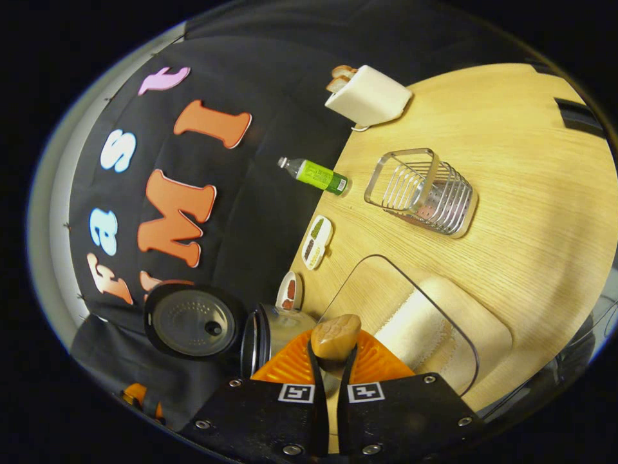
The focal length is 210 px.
What's the range from the camera to the spot at column 268, row 103 (centimetres)?
Answer: 62.6 cm
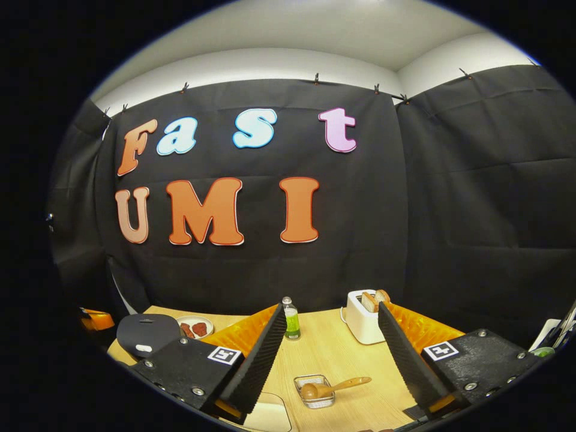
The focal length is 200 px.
What's the range from the camera to the white toaster seen at column 362, row 318 (centimetres)?
Answer: 46.4 cm
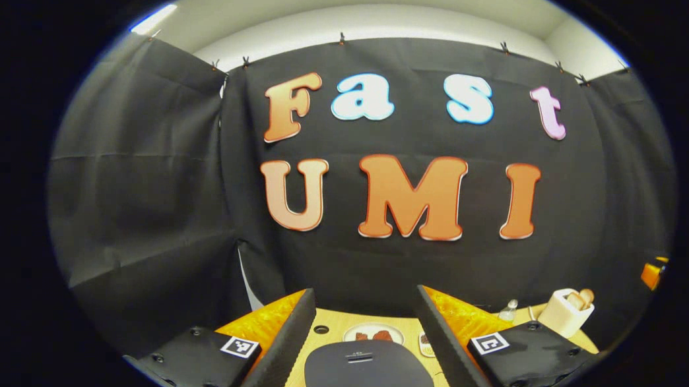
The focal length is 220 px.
What's the range from the camera to the spot at column 409, row 258 (centimetres)?
Answer: 69.7 cm
